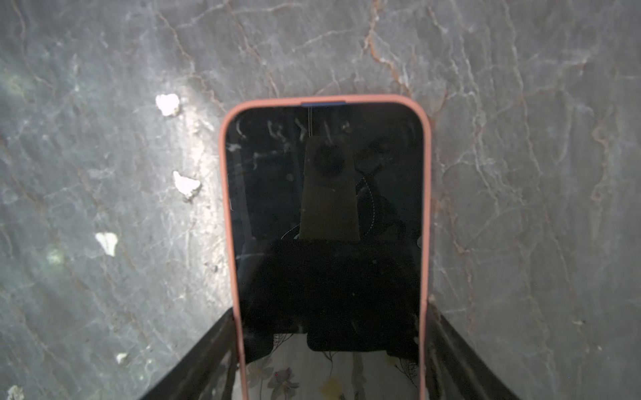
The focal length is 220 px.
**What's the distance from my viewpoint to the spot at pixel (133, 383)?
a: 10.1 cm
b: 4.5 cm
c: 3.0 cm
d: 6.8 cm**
a

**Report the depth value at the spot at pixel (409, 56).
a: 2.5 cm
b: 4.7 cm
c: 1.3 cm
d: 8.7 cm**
d

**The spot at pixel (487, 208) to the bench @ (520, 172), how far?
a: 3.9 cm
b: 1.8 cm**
b

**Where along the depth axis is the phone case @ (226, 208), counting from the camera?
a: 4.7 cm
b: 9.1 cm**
b

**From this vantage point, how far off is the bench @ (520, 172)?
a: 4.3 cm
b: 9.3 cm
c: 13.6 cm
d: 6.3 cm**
b

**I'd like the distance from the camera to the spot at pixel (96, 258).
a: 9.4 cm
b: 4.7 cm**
a

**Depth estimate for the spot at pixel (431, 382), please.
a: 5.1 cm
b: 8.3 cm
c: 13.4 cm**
b

